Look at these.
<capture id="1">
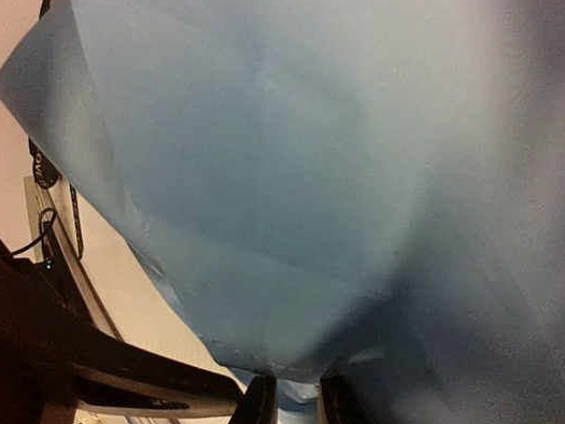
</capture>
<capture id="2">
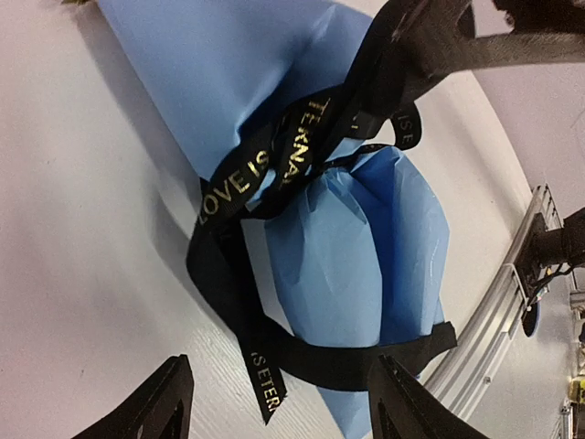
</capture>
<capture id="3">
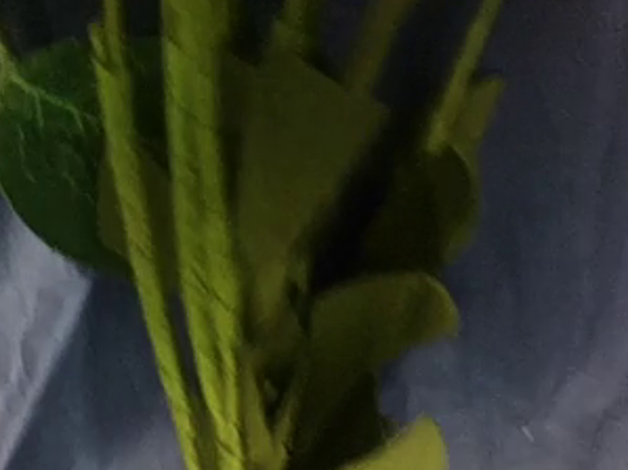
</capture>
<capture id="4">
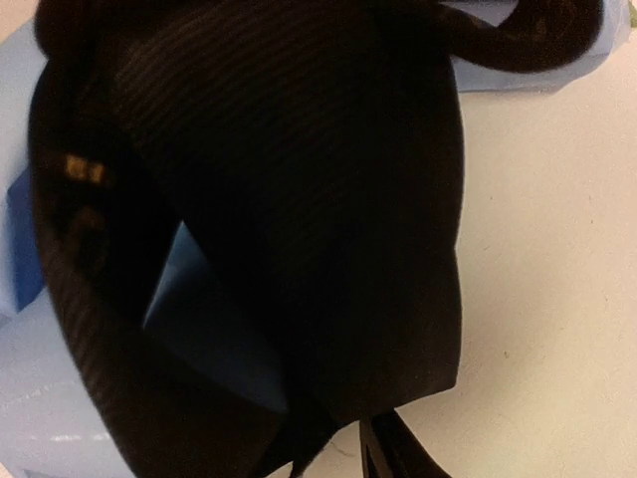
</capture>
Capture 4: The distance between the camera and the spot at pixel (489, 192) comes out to 5.1 in.
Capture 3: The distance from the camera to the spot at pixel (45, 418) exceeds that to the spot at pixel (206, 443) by 0.9 in.
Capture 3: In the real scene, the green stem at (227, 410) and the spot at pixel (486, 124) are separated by 2.2 in, point to point.
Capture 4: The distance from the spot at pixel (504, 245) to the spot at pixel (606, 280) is 3.1 in.
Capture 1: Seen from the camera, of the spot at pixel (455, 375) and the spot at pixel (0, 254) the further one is the spot at pixel (0, 254).
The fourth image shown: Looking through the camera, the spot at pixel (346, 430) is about 4.2 in away.
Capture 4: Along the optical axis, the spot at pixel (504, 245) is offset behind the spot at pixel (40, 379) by 1.3 in.
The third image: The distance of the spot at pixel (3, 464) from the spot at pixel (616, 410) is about 4.5 in.
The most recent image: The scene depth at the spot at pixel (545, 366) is 4.7 in.
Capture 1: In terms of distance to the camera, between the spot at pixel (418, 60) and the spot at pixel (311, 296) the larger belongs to the spot at pixel (311, 296).
